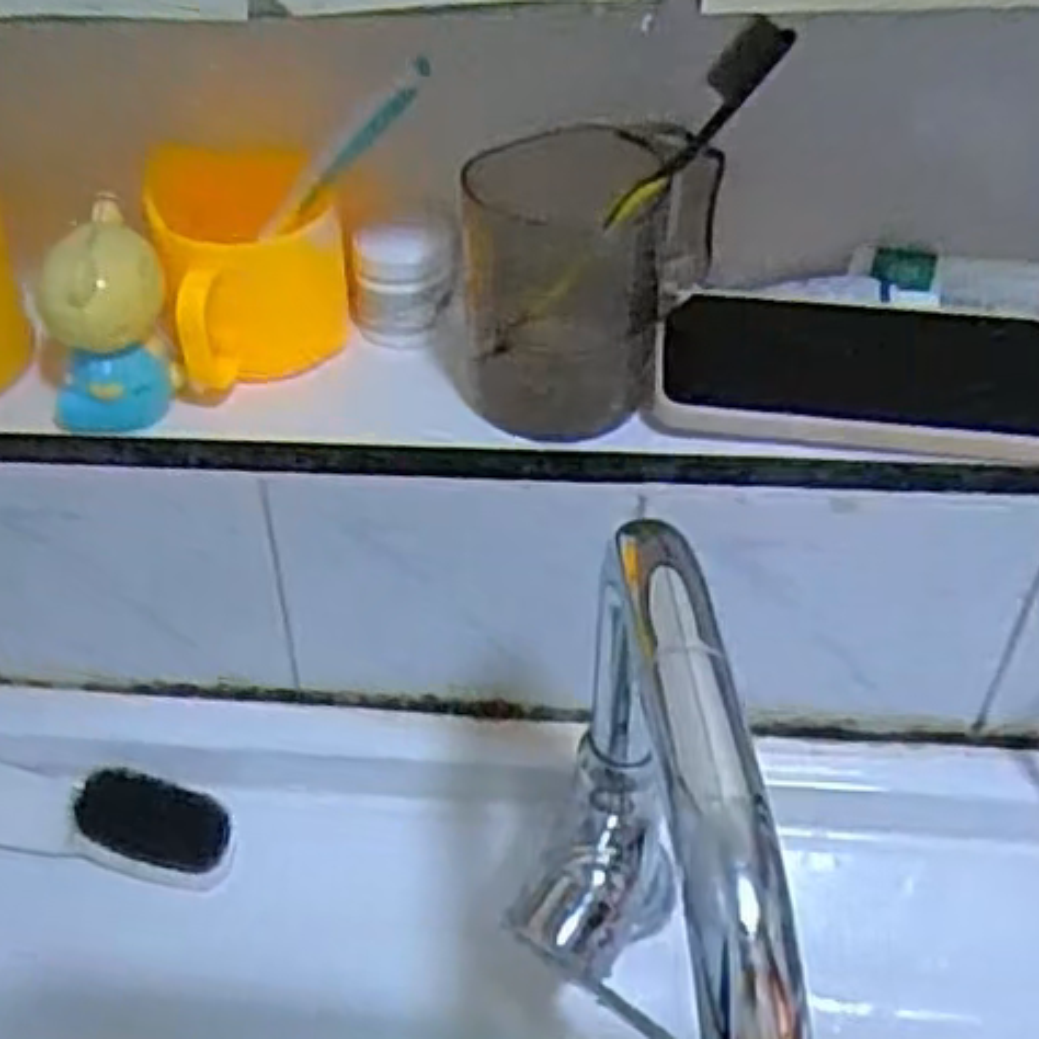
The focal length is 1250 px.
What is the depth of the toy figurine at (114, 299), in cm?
48.2
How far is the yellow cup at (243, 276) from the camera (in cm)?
51.2
